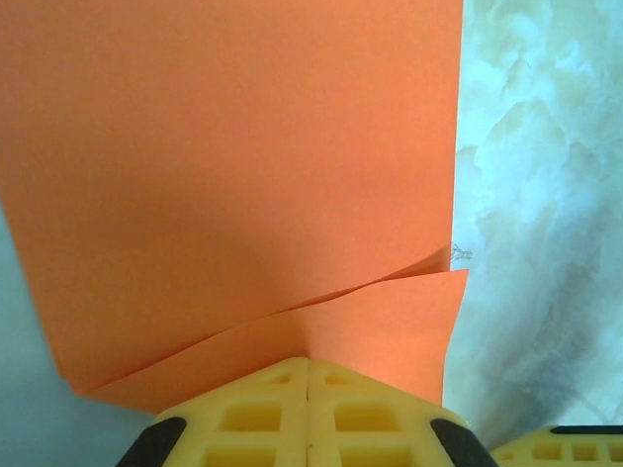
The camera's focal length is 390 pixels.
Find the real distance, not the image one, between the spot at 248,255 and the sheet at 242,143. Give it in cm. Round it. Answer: ~2 centimetres
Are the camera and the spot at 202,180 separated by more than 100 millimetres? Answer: nope
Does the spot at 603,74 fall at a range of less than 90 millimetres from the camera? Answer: nope
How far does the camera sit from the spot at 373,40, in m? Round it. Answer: ~0.08 metres
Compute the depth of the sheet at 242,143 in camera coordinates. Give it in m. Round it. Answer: ~0.07 metres
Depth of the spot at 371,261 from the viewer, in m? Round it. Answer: ~0.10 metres
